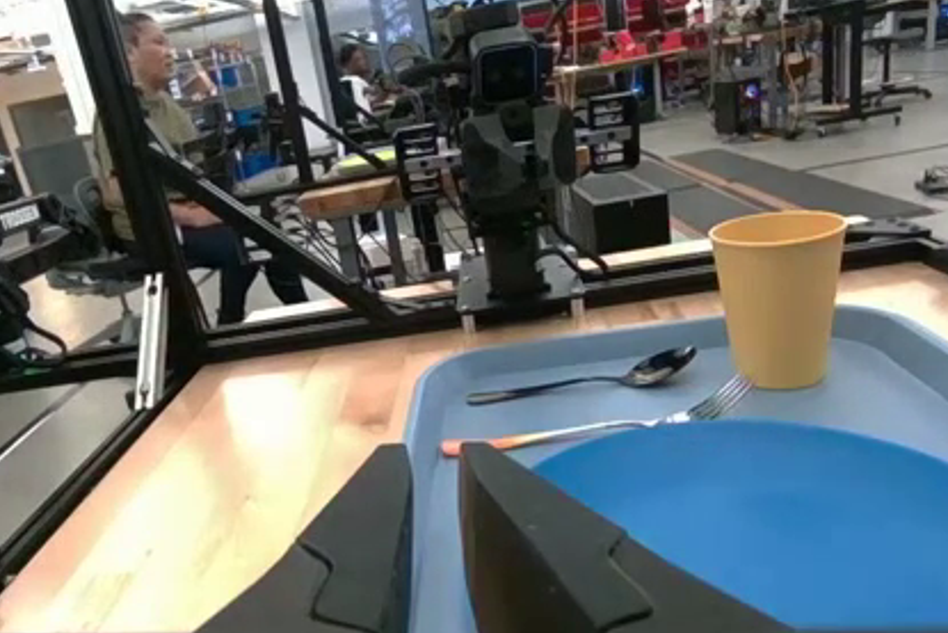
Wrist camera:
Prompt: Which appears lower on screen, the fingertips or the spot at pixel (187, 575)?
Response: The spot at pixel (187, 575)

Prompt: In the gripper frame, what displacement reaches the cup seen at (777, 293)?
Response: Right 24.5 cm; down 7.2 cm; forward 36.3 cm

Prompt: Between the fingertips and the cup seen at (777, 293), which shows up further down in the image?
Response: The fingertips

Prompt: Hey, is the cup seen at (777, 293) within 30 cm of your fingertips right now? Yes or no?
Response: No

